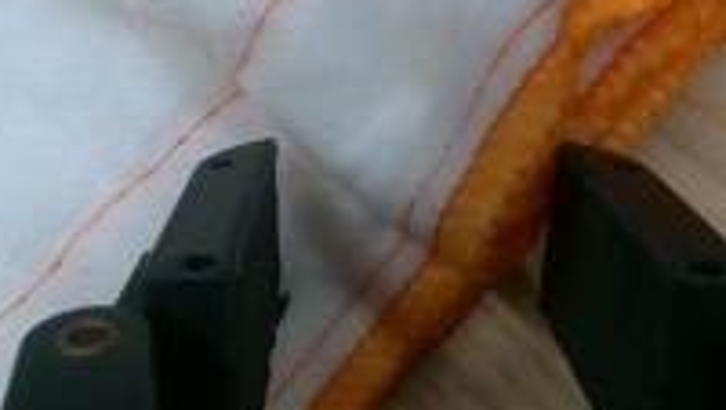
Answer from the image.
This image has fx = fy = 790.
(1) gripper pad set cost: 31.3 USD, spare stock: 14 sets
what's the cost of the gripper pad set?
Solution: 31.3 USD
(2) Which one's nearer, the spot at (154,234) or the spot at (147,368)?
Solution: The spot at (147,368) is the nearer one.
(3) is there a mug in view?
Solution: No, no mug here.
(4) What distance separates the cloth at (114,12) from the camera, in cm? Roughly is fine.
Solution: 11 centimeters from the camera.
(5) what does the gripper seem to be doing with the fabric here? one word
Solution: Grasping
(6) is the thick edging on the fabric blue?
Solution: No, the thick edging is orange.
(7) The spot at (499,281) is how far from the camera, in cm? Roughly is fine.
Solution: Depth: 11 centimeters.
